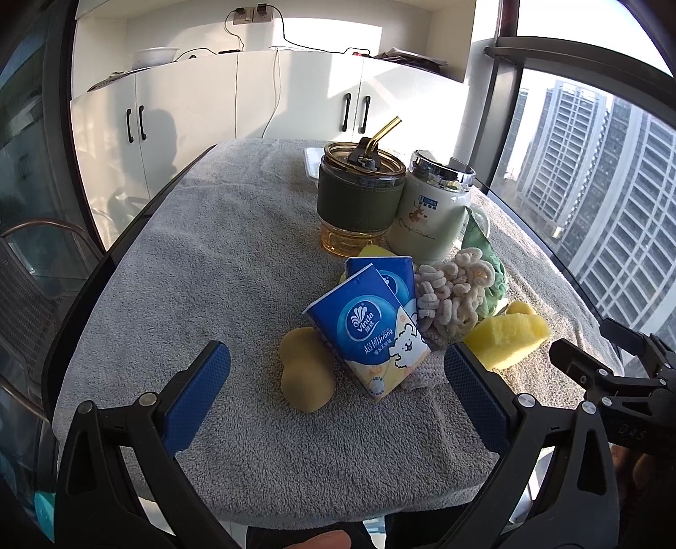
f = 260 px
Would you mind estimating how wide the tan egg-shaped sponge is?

32 millimeters or so.

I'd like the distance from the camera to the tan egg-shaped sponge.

Depth: 150 millimeters.

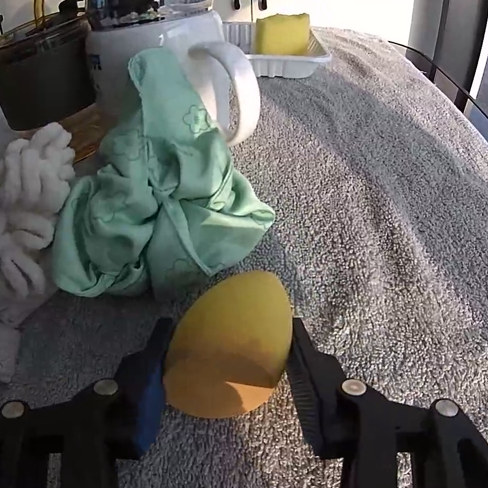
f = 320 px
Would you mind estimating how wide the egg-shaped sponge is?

38 millimeters or so.

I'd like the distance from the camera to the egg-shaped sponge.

Depth: 92 millimeters.

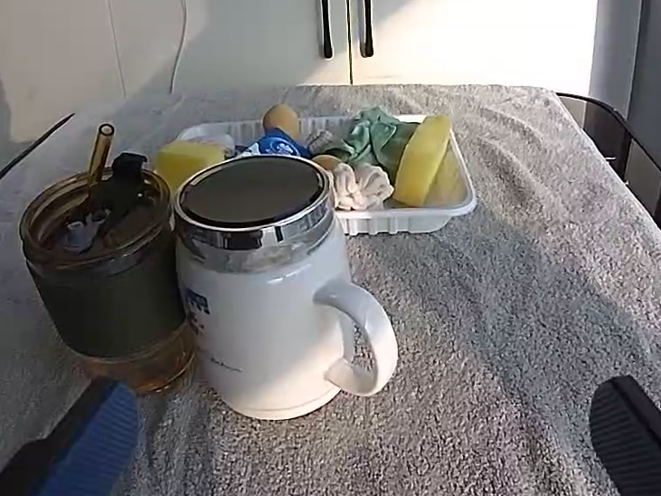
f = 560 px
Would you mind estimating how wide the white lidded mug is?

82 millimeters or so.

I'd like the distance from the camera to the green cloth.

Depth: 481 millimeters.

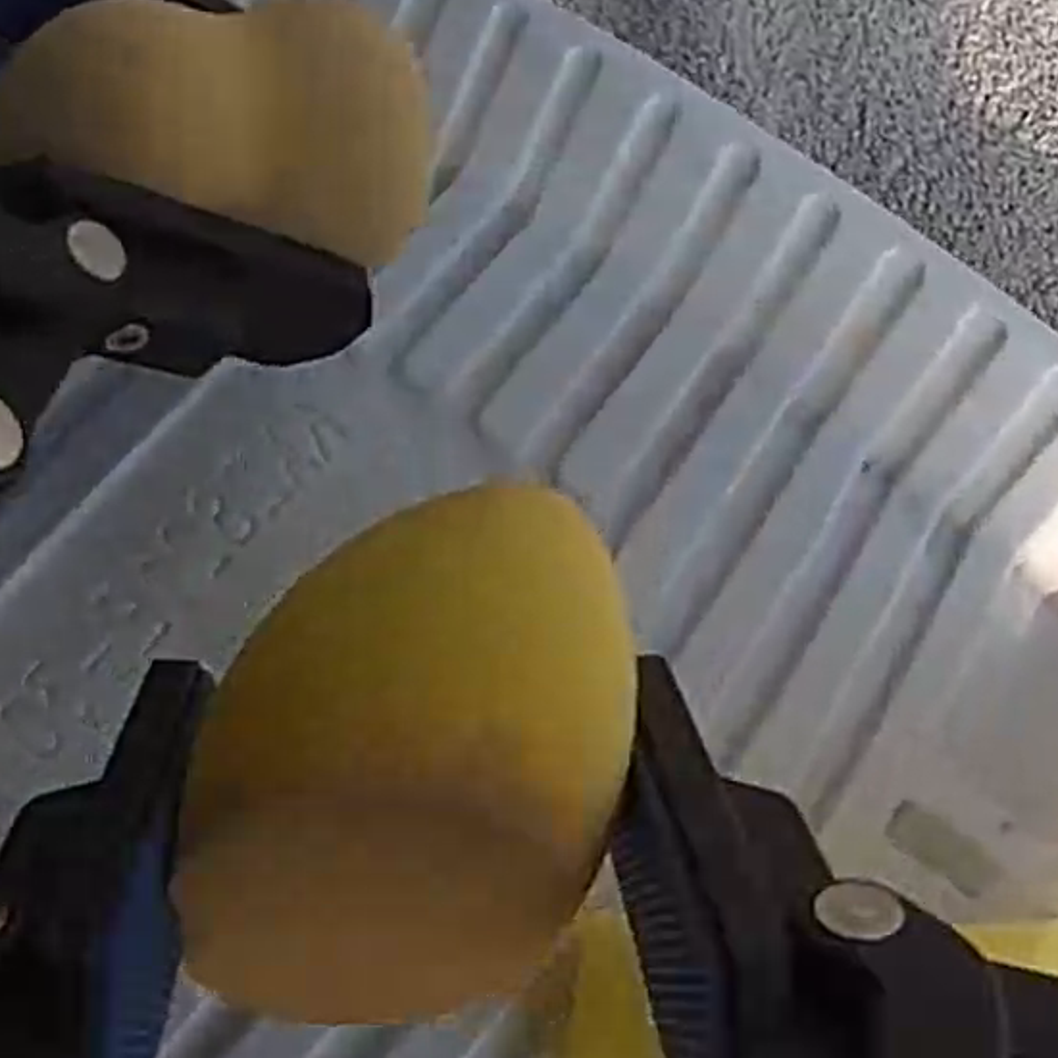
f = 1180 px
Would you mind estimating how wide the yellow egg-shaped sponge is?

36 millimeters or so.

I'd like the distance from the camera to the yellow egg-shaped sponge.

Depth: 88 millimeters.

